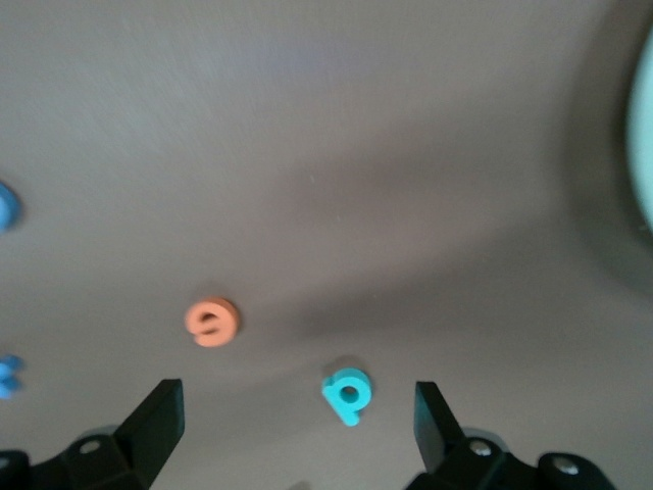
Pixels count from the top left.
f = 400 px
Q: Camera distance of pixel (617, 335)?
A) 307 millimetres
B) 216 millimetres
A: B) 216 millimetres
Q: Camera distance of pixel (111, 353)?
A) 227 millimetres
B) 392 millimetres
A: A) 227 millimetres
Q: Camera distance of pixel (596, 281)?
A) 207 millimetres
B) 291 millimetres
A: A) 207 millimetres
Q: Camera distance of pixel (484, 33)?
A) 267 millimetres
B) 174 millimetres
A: B) 174 millimetres
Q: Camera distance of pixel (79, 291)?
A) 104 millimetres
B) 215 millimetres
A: B) 215 millimetres
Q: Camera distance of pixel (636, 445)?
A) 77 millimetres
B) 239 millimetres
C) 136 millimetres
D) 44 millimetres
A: B) 239 millimetres
